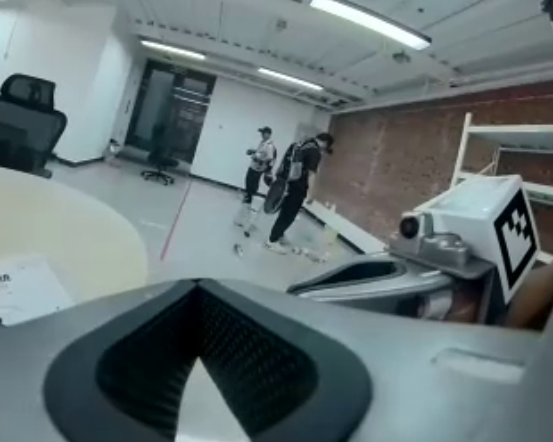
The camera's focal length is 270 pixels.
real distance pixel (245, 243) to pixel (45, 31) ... 15 ft.
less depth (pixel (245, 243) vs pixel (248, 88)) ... Pixel (245, 243).
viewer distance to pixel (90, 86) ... 10 ft.
